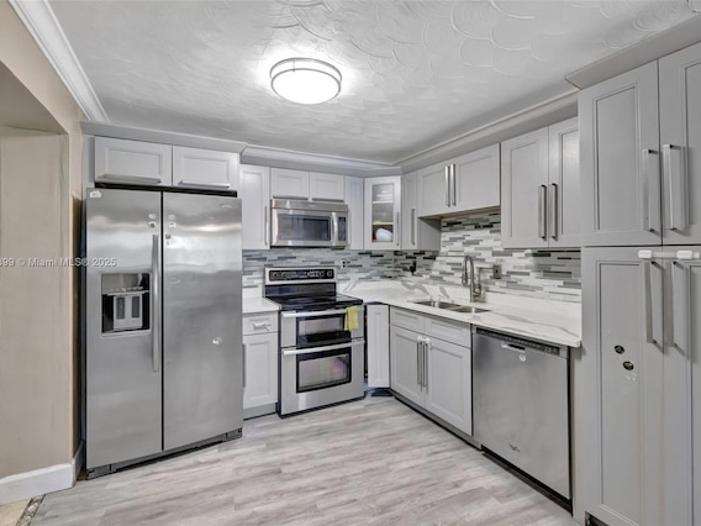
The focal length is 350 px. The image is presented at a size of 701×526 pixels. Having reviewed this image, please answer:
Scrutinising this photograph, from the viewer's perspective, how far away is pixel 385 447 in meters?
2.58

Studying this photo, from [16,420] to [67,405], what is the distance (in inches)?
9.8

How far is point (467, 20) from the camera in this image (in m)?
1.56

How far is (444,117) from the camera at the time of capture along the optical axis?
8.79 feet

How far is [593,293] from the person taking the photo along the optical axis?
68.7 inches

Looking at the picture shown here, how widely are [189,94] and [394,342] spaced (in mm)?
2637

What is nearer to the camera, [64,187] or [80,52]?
[80,52]

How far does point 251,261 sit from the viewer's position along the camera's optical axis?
3.59 metres

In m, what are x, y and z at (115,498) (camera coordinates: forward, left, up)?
(2.08, 1.37, -1.38)

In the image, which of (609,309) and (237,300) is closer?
(609,309)

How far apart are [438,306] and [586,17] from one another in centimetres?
234

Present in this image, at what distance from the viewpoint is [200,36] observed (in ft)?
5.52

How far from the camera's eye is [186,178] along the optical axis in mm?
2692

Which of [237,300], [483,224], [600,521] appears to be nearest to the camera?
[600,521]

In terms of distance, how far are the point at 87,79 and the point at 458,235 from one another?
3117 mm

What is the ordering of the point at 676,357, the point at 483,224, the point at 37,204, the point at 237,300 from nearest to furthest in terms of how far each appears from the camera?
the point at 676,357 → the point at 37,204 → the point at 237,300 → the point at 483,224

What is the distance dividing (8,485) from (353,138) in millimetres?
3287

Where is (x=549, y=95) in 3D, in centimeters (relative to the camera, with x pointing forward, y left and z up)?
(229, -130, 109)

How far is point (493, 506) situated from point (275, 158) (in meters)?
3.15

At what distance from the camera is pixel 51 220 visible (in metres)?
2.13

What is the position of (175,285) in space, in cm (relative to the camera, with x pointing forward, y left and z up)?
(249, 122, -16)

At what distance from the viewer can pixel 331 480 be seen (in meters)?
2.21
